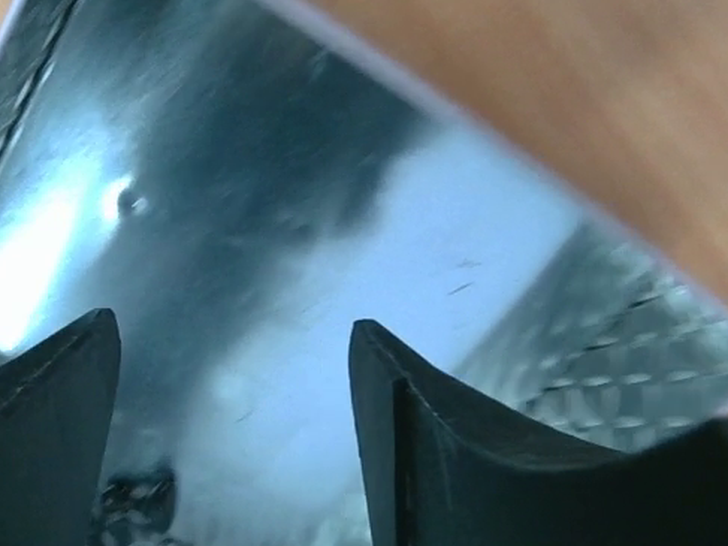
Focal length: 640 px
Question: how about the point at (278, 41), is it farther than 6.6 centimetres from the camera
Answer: Yes.

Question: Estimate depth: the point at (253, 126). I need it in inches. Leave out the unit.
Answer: 6.4

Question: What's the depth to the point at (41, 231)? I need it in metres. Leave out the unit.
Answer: 0.167

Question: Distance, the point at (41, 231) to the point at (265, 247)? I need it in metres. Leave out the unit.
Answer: 0.063

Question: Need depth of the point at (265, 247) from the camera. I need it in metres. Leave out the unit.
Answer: 0.178

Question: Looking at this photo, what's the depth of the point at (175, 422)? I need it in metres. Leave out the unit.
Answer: 0.200

